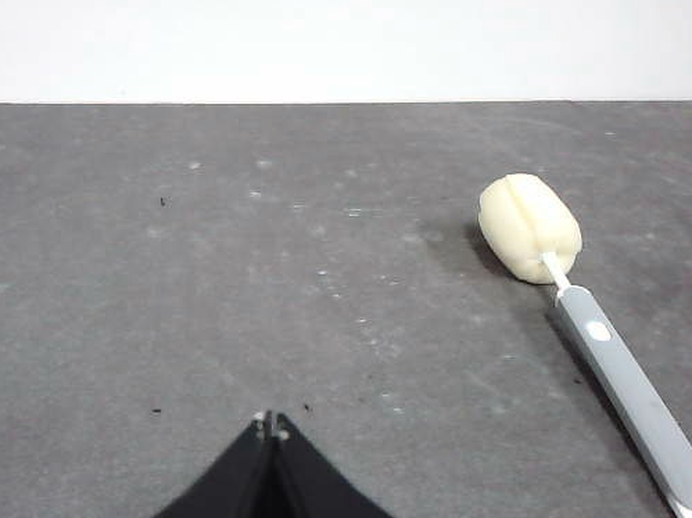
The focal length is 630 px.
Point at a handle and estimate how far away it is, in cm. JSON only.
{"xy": [671, 459], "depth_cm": 27.0}
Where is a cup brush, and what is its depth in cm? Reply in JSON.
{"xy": [530, 230], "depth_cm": 40.3}
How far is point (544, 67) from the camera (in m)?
0.773
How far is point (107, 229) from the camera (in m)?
0.464
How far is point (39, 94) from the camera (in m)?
0.713
